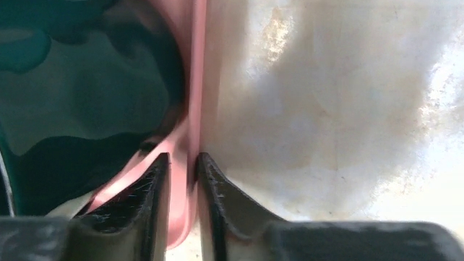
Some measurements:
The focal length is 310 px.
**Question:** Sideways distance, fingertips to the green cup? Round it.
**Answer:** 0.04 m left.

